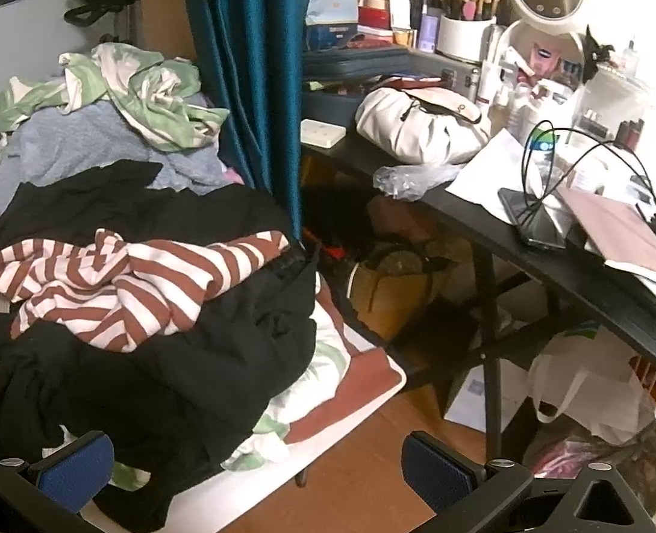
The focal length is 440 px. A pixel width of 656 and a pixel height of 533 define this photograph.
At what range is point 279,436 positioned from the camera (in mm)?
519

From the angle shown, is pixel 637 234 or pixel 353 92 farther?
pixel 353 92

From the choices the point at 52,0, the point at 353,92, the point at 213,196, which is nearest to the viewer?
the point at 213,196

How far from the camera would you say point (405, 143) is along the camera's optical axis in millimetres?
708

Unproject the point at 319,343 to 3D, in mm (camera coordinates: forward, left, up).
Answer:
(588, 11, -100)

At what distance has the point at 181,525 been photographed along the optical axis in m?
0.450

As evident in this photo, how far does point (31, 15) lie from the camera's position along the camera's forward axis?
4.525ft

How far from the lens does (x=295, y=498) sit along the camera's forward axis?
3.160ft

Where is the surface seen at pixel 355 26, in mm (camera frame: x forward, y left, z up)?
(897, -76, 526)

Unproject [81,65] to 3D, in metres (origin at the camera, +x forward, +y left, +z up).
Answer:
(0.604, 0.377, 0.341)

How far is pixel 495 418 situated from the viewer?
85.0cm

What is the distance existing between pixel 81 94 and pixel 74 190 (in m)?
0.161

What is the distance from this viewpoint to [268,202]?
702mm

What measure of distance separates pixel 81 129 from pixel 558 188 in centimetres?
79.2

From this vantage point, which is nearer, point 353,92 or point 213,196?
point 213,196

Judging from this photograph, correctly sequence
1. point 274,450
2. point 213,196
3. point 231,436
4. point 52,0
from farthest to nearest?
point 52,0 > point 213,196 > point 274,450 > point 231,436

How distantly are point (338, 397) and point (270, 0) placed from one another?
1.953ft

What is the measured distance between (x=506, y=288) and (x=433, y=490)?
45.84 inches

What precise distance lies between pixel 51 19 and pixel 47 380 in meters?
1.801

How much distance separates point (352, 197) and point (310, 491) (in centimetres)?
73.2

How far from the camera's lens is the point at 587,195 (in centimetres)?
71.6

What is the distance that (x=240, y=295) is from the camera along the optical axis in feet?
1.569
